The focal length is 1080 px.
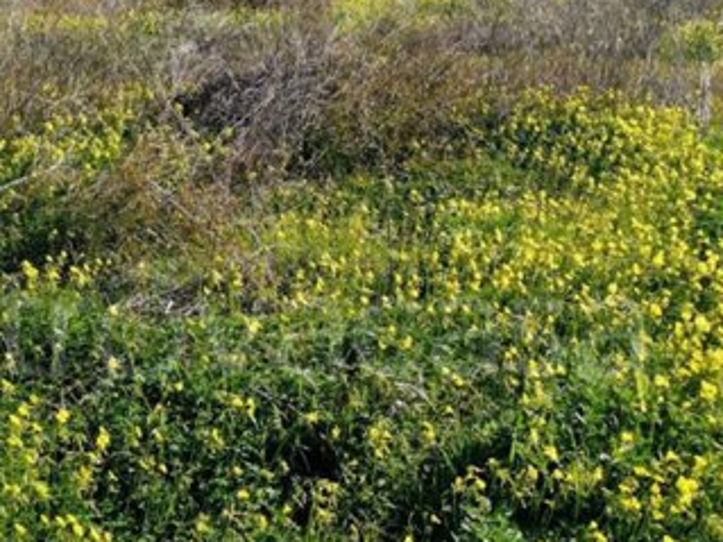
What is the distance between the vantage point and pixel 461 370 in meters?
4.67

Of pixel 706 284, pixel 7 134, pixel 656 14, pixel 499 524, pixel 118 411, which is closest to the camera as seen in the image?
pixel 499 524

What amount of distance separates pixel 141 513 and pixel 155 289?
6.38ft

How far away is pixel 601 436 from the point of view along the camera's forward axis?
4.14 meters

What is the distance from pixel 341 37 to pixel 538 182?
2.75 meters

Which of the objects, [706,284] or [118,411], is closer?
[118,411]

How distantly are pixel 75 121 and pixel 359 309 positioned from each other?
12.7 ft

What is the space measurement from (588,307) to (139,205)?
288 centimetres

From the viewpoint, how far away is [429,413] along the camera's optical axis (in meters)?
4.42

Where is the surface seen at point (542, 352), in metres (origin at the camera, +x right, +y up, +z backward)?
(0.82, -0.37, -4.91)

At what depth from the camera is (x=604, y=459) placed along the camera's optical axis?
3950 mm

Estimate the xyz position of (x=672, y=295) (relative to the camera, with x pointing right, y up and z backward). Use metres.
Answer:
(1.58, -0.13, -5.59)

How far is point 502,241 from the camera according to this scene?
6.42 metres

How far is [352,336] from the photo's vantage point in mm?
4942

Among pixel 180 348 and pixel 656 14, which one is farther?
pixel 656 14

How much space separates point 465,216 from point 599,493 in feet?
10.8

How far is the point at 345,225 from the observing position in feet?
22.5

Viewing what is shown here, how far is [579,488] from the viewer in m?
3.79

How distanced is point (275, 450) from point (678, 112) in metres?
5.77

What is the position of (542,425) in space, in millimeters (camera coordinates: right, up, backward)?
(697, -594, -4161)

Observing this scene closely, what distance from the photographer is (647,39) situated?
1079 centimetres

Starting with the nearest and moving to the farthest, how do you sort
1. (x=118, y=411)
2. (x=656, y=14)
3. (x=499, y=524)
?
(x=499, y=524)
(x=118, y=411)
(x=656, y=14)

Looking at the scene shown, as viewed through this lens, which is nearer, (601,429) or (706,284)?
(601,429)
